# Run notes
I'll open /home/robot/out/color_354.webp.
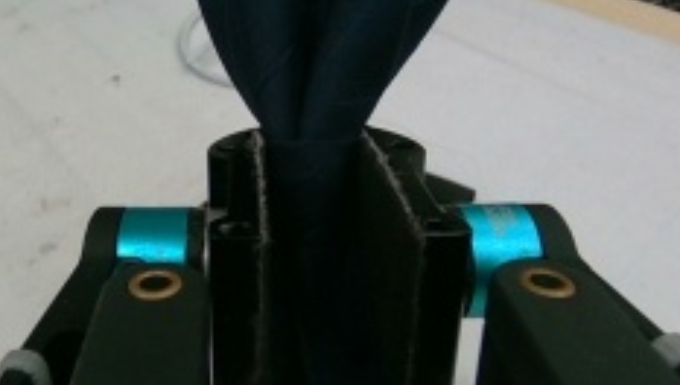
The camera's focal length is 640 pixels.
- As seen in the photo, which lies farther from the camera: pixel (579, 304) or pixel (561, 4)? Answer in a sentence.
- I think pixel (561, 4).
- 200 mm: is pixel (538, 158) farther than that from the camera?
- Yep
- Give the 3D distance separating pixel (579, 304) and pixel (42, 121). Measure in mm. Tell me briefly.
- Around 371 mm.
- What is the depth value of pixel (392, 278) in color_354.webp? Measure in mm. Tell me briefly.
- Close to 91 mm.
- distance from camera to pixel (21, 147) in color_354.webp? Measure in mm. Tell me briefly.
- Maybe 354 mm.
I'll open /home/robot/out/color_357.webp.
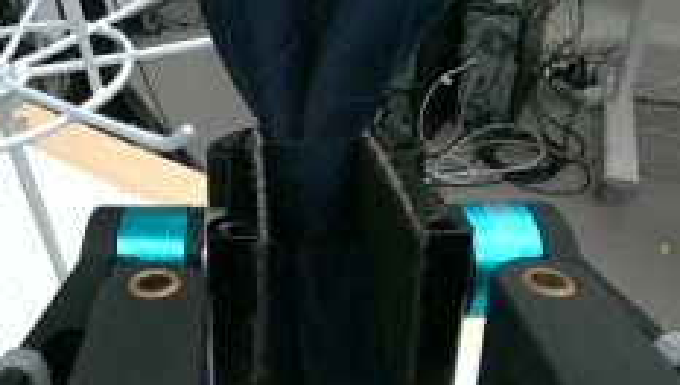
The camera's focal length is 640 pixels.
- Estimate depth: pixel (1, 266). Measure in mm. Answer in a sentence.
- Its depth is about 419 mm.
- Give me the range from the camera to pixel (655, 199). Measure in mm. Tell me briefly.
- About 1543 mm from the camera.
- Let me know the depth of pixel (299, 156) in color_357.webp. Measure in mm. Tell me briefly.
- About 107 mm from the camera.
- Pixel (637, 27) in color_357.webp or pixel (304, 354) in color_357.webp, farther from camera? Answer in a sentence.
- I think pixel (637, 27) in color_357.webp.
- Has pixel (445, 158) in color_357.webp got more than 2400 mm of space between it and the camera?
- Nope
